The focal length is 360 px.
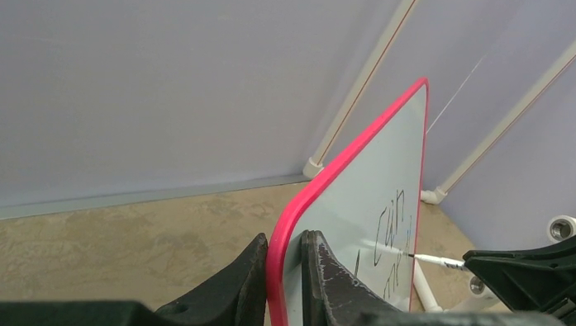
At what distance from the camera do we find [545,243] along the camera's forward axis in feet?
2.523

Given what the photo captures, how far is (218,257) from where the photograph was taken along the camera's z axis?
54.9 cm

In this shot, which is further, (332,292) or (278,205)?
(278,205)

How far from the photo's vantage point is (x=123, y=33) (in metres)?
0.433

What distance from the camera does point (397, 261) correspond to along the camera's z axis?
307 millimetres

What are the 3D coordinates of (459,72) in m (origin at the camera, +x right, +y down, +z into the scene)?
(0.413, -0.219, 0.837)

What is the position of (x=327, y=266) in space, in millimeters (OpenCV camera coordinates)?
(11, 30, 100)

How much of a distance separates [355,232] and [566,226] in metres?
0.376

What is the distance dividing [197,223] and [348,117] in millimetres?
344

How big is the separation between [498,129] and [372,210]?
0.730m

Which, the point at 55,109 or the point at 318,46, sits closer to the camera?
the point at 55,109

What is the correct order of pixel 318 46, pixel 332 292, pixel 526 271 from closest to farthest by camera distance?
pixel 332 292, pixel 526 271, pixel 318 46

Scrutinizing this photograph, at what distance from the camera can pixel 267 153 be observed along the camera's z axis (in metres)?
0.715

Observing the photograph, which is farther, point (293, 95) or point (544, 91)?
point (544, 91)

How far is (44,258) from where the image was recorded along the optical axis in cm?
45.1

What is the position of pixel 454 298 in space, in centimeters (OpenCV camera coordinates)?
(34.2, 27.7, 69.2)

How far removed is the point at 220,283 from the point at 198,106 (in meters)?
0.499

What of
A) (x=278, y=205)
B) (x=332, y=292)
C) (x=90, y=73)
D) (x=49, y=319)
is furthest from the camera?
(x=278, y=205)

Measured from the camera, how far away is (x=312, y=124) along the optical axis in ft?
2.412

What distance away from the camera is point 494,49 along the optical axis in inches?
32.04

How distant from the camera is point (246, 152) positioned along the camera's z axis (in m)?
0.682

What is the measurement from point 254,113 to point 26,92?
31.6 cm

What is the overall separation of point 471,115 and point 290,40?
1.813ft
